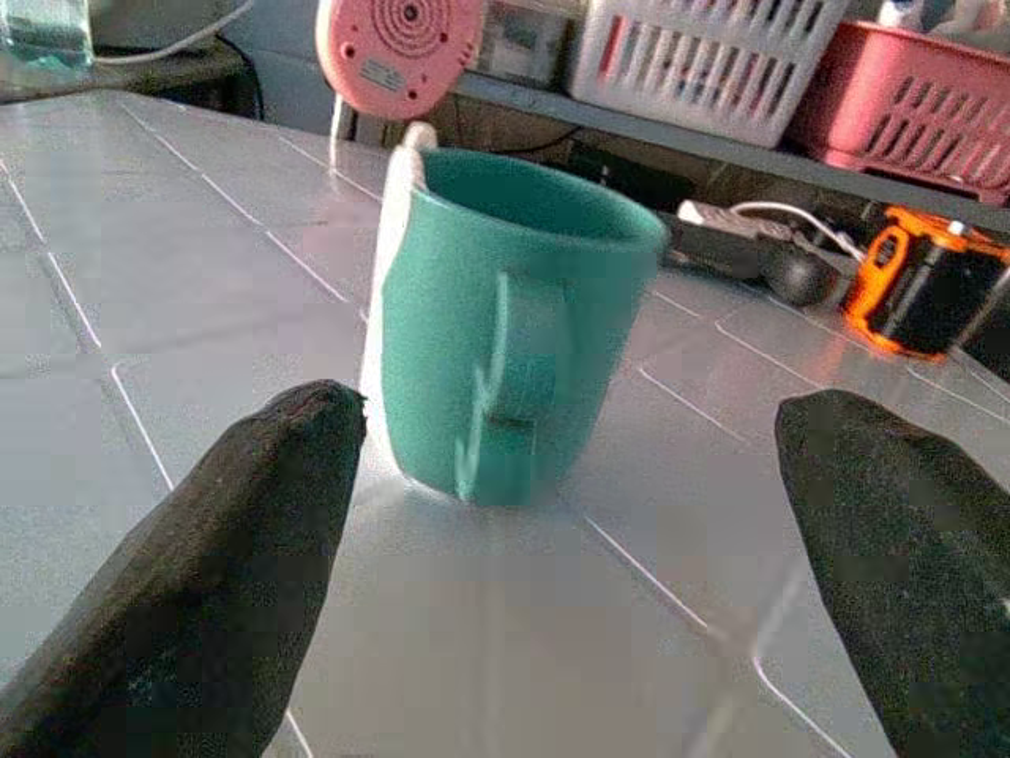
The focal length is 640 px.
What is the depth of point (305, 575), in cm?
7.8
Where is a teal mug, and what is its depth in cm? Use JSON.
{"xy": [521, 267], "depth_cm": 15.2}
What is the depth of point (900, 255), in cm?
43.6
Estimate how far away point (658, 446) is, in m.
0.259
